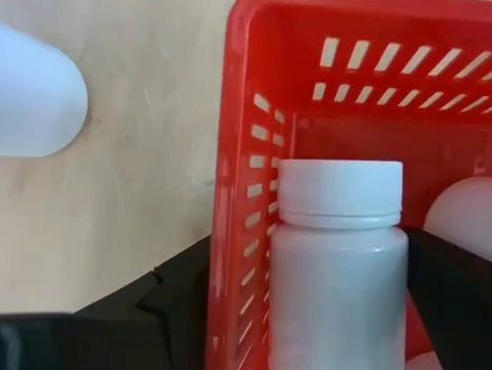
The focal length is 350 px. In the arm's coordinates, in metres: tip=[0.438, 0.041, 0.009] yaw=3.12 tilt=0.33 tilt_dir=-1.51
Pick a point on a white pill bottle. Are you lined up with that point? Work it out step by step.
White pill bottle: pixel (338, 273)
Going straight down, the gripper lands at: (327, 243)
Offset right in the image ≈ 0.001 m
Offset up in the image ≈ -0.002 m
Image right, in the arm's axes = (cos(yaw), sin(yaw)) = (cos(3.12), sin(3.12)) = (-1.000, 0.022)
Image up, in the arm's axes = (-sin(yaw), cos(yaw)) = (-0.022, -1.000)
Move = offset right * image right + offset up * image up = 0.001 * (-1.000, 0.022) + (-0.002) * (-0.022, -1.000) = (-0.001, 0.002) m
New position = tip + move = (0.438, 0.041) + (-0.001, 0.002) = (0.437, 0.043) m
Distance to move = sqrt((-0.001)^2 + 0.002^2) = 0.002 m
Lined up (within 0.02 m)? 0.002 < 0.02, so yes
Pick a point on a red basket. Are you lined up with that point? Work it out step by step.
Red basket: pixel (244, 156)
Going straight down, the gripper lands at: (327, 243)
Offset right in the image ≈ -0.020 m
Offset up in the image ≈ 0.026 m
Image right, in the arm's axes = (cos(yaw), sin(yaw)) = (cos(3.12), sin(3.12)) = (-1.000, 0.022)
Image up, in the arm's axes = (-sin(yaw), cos(yaw)) = (-0.022, -1.000)
Move = offset right * image right + offset up * image up = -0.020 * (-1.000, 0.022) + 0.026 * (-0.022, -1.000) = (0.019, -0.026) m
New position = tip + move = (0.438, 0.041) + (0.019, -0.026) = (0.457, 0.015) m
Distance to move = sqrt(0.019^2 + (-0.026)^2) = 0.032 m
Lined up (within 0.02 m)? 0.032 >= 0.02, so no
